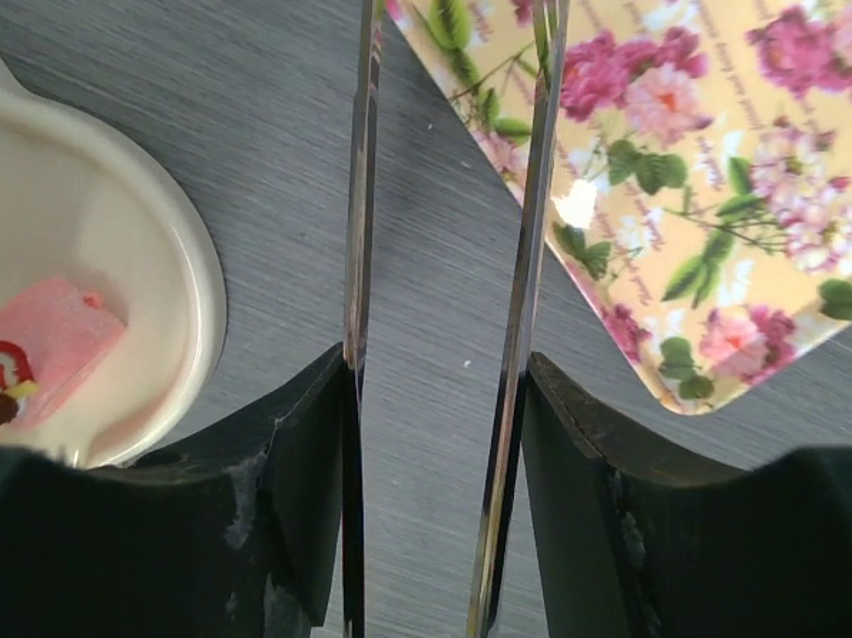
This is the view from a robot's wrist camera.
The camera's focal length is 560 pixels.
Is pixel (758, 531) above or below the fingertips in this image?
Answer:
below
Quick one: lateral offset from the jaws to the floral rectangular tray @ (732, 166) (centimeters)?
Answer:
12.5 cm right
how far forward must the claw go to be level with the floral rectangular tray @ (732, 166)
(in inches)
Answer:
4.5 in
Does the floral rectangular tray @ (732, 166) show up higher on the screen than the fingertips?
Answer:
yes
